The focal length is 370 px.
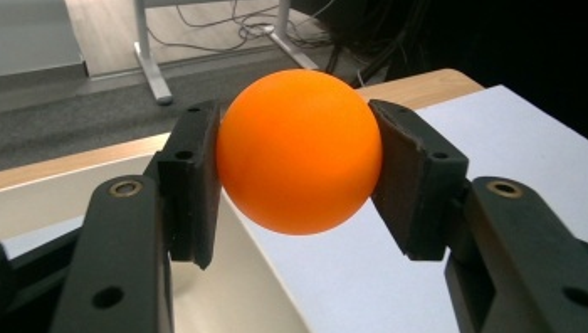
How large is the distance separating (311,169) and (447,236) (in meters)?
0.035

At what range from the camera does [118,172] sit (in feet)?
0.711

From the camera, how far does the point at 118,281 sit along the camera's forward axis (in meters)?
0.053

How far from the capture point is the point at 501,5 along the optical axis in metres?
1.340

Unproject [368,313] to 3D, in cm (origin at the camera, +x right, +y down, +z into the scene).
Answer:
(6.5, 12.9, 32.4)

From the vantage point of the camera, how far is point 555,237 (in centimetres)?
6.6

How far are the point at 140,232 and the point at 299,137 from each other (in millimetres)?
45

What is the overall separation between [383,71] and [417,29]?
0.234 meters

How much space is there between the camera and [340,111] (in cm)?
9.5

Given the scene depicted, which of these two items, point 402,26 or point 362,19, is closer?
point 402,26

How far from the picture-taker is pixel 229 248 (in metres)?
0.223

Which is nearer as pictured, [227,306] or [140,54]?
[227,306]

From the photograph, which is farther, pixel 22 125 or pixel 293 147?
pixel 22 125

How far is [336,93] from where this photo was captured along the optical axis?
0.323ft

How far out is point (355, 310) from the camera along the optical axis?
0.325 m

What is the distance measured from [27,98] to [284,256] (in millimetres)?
1615

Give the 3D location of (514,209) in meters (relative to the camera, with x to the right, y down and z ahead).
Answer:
(0.042, 0.008, 0.073)

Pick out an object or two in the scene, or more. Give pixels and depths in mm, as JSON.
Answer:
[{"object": "ball", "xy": [298, 152], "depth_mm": 91}]
